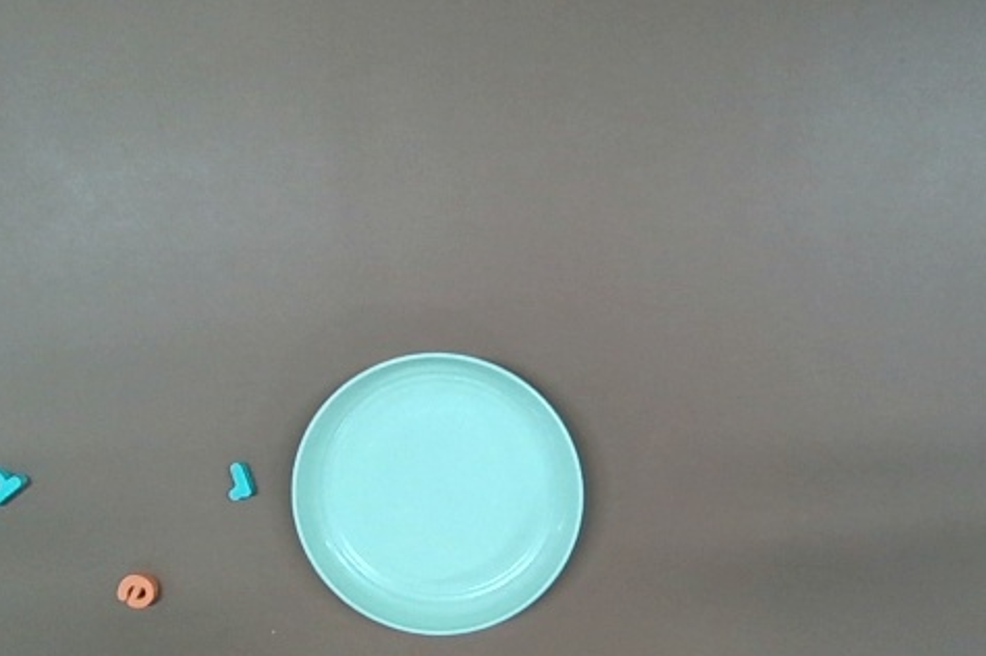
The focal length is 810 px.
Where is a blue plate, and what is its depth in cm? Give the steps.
Pixel: (434, 497)
Edges: (293, 494), (582, 494)
Span in the image = 582 - 293 = 289 px
Physical span ≈ 19.8 cm
Depth = focal length × physical span / span in the image = 810 × 19.8 / 289 = 55.5 cm
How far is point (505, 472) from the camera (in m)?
0.57
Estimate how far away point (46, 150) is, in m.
0.53
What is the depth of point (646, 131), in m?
0.53
